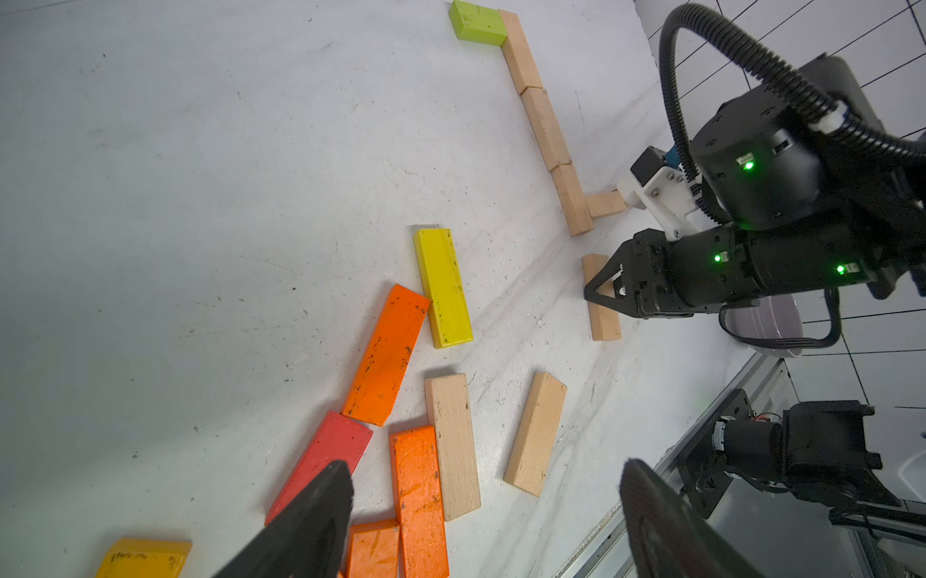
Query: How much more forward travel do the fingers need to be level with the yellow block at 448,314?
Result: 15.4 centimetres
Query: Gripper pointing at the red block at 342,438 with under 5 centimetres of offset from its axis? (Y/N)
Result: N
Query: Is the green block at 477,22 less than 63 centimetres away from the gripper tips or not? (Y/N)
Result: Y
Query: gripper to the orange block at 381,372: go left or go right?
Result: left
